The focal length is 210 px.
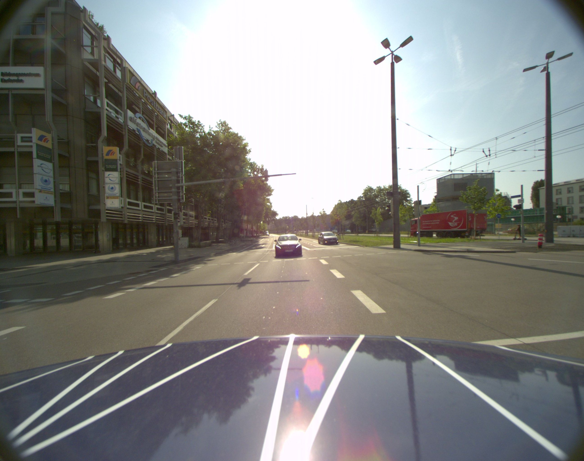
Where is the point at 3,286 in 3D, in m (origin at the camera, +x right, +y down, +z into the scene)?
(-11.40, 2.09, 8.06)

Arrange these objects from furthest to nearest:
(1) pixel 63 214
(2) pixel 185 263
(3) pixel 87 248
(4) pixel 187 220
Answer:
(4) pixel 187 220 > (3) pixel 87 248 > (1) pixel 63 214 > (2) pixel 185 263

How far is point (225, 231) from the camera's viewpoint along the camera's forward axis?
65232 millimetres

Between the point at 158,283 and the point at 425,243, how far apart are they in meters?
19.8

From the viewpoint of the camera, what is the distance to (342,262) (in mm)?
10705

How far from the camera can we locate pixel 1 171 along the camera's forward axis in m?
15.7

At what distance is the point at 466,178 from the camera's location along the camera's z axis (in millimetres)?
45060

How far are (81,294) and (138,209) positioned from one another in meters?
17.9

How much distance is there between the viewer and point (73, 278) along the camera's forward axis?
9.32m

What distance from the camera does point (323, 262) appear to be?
35.6 feet

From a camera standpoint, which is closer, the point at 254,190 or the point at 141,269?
the point at 141,269

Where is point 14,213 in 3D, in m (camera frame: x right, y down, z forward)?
(-21.33, -1.48, 15.69)

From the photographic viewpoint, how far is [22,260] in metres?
16.0

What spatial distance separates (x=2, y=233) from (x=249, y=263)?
30068mm

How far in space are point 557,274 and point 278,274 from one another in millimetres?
8972

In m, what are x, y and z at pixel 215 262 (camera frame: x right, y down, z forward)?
(-4.97, 1.94, 13.20)

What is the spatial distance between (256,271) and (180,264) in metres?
6.52

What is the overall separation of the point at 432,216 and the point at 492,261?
23977mm

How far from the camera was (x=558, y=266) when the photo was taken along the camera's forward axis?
7341mm

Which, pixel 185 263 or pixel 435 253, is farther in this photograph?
pixel 185 263

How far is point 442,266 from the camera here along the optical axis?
27.3 feet

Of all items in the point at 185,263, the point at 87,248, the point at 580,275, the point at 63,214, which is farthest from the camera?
the point at 87,248
